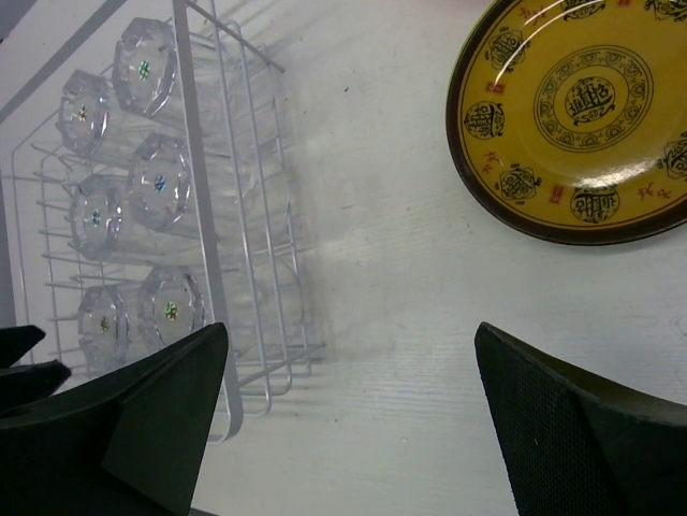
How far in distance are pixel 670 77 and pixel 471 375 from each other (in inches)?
7.63

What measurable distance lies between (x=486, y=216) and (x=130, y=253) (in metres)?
0.261

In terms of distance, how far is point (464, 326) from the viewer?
0.277 meters

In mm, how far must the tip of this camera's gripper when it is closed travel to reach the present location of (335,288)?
185

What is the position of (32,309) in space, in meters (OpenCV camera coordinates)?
(-0.509, 0.071, 0.665)

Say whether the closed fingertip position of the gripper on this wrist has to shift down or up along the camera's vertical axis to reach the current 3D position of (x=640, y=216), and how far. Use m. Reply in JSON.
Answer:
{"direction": "up", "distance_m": 0.041}

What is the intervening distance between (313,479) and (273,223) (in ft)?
0.724

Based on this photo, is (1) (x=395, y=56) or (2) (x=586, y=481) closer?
(2) (x=586, y=481)

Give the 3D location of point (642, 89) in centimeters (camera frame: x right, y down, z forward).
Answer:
(14.4, -8.7, 20.6)

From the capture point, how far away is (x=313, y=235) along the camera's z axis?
34.3 centimetres

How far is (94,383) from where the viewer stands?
3.59 inches

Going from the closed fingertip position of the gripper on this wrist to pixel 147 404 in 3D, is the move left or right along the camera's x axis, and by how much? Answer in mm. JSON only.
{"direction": "left", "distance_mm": 43}

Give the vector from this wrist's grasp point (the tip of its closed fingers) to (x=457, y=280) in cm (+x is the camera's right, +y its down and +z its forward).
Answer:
(7.1, -0.8, 12.9)

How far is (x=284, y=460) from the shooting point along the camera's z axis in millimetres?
371

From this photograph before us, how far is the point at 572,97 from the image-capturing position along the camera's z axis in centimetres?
22.3

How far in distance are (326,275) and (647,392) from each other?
220 mm

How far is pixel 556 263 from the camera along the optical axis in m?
0.245

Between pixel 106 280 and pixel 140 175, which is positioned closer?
pixel 140 175

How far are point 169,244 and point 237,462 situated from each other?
23.1 centimetres

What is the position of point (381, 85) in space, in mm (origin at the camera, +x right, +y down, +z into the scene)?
(21, -130, 305)

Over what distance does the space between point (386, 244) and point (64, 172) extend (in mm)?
525

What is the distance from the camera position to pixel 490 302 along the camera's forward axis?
0.267m

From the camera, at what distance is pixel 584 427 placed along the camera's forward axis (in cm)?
7.8

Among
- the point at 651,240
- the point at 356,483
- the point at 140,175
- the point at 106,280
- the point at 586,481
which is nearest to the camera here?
the point at 586,481

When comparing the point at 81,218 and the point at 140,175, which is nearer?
the point at 140,175

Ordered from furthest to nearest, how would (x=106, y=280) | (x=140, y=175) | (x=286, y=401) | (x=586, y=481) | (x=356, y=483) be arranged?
(x=106, y=280) → (x=286, y=401) → (x=356, y=483) → (x=140, y=175) → (x=586, y=481)

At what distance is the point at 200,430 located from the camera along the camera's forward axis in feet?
0.397
